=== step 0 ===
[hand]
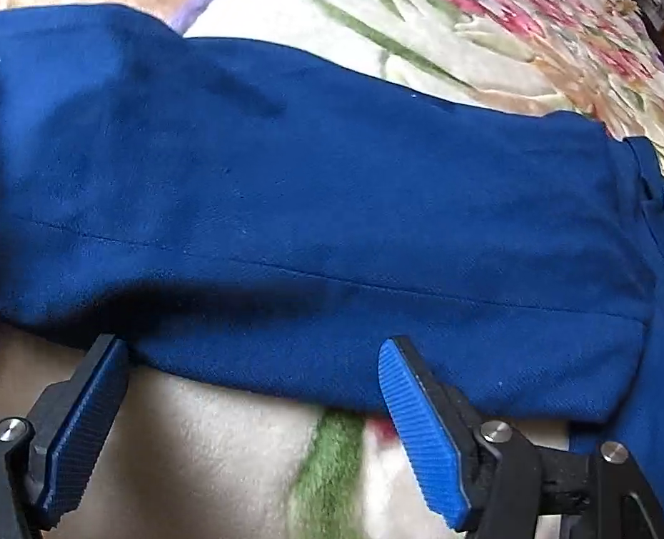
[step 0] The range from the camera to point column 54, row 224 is 10 centimetres.
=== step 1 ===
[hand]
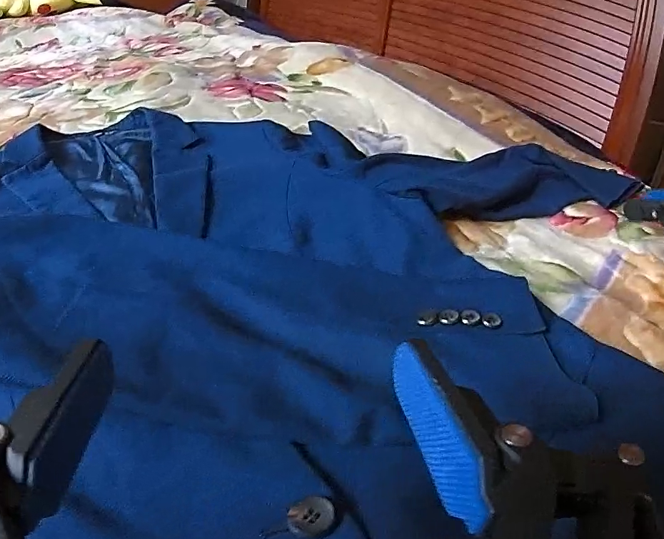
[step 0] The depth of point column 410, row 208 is 14 centimetres.
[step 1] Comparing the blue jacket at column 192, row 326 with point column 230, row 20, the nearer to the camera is the blue jacket at column 192, row 326.
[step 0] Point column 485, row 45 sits 30 centimetres from the camera.
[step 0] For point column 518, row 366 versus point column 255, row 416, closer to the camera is point column 255, row 416.
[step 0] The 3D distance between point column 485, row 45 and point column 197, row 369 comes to 31 centimetres.
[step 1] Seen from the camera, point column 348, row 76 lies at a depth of 68 centimetres.
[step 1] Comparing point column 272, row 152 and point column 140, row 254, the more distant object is point column 272, row 152.
